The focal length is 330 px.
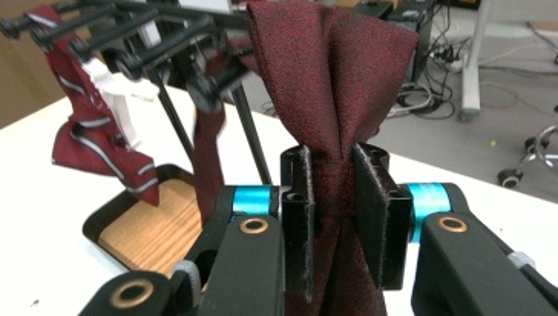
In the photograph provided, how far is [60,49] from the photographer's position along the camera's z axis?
24.3 cm

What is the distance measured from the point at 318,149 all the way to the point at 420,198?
0.108 ft

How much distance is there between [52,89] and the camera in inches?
67.46

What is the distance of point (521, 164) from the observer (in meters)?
1.069

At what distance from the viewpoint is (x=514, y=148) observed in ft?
3.930

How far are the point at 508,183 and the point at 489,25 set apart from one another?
1.462m

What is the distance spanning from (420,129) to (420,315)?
1.422m

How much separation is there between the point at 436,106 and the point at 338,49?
1.546 metres

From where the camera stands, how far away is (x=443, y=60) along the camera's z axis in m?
1.716

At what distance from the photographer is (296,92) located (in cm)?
9.6

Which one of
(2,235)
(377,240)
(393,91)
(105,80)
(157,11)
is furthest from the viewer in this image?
(2,235)

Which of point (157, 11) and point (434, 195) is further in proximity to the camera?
point (157, 11)

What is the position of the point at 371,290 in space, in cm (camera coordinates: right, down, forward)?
(2.6, 3.7, 9.2)

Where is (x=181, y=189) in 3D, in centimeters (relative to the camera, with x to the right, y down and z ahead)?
(-9.6, 3.1, 33.7)

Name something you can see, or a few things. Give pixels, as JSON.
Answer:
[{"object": "plain dark red bow tie", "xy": [333, 75]}]

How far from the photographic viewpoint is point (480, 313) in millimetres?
46

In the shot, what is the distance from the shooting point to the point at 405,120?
143.1 cm

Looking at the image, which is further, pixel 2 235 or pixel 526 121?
pixel 526 121
